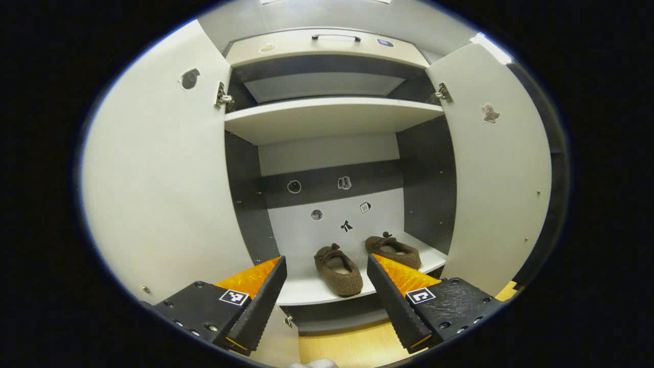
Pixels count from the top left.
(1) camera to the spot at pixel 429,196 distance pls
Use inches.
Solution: 17.1
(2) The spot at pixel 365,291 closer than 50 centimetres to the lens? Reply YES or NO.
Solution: YES
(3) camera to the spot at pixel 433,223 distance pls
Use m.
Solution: 0.424
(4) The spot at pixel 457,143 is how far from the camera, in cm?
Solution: 27.5
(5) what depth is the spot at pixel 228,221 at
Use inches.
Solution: 9.4
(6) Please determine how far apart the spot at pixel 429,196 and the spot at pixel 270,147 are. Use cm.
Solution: 55.1
